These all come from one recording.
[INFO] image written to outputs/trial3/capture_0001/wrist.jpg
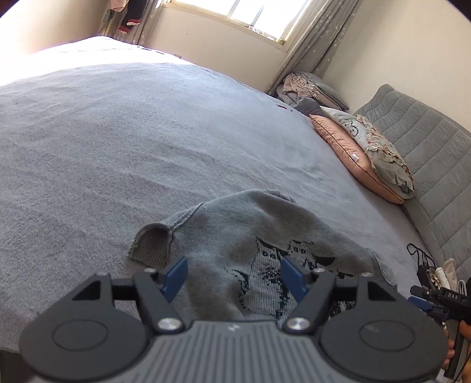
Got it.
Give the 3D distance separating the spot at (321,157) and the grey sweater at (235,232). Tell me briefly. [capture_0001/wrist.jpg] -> ~0.69 m
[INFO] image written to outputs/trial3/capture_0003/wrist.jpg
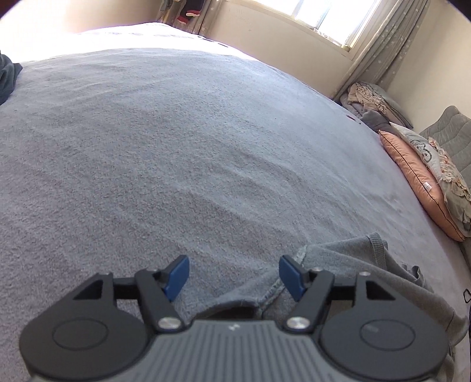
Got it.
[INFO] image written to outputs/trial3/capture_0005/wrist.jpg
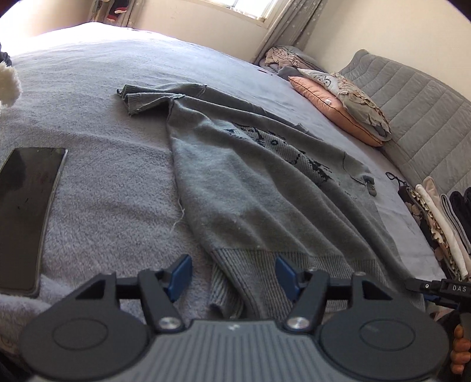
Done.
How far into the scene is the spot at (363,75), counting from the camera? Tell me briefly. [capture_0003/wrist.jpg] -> 1.72 m.
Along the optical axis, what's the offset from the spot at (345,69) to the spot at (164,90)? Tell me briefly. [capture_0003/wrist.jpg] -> Estimated -1.40 m.
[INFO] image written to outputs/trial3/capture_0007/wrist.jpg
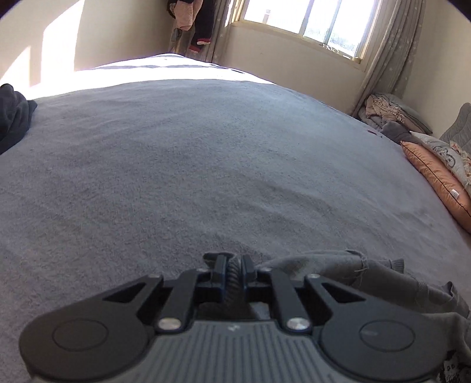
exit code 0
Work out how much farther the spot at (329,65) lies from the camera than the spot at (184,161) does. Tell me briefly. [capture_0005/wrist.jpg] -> Around 1.59 m deeper.
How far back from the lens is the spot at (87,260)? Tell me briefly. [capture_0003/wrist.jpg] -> Depth: 0.14 m.
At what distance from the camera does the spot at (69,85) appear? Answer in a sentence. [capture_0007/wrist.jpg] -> Its depth is about 0.49 m.
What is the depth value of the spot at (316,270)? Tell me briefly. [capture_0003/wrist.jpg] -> Depth: 0.10 m.
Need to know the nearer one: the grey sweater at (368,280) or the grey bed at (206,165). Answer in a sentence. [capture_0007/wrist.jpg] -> The grey sweater is closer.
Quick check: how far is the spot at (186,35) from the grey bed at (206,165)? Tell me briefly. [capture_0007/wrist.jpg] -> Close to 2.27 m.
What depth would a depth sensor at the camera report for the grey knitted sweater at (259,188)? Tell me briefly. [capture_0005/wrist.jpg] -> Close to 0.23 m.
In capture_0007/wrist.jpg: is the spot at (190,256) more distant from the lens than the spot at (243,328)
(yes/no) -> yes
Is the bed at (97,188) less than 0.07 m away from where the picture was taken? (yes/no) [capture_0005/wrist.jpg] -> no
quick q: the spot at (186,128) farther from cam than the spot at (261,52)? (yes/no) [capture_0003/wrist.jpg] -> no
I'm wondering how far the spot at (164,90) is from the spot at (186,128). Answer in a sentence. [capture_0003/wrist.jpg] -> My estimate is 0.15 m.
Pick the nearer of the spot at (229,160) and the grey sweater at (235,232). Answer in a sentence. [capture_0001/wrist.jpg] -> That's the grey sweater at (235,232).
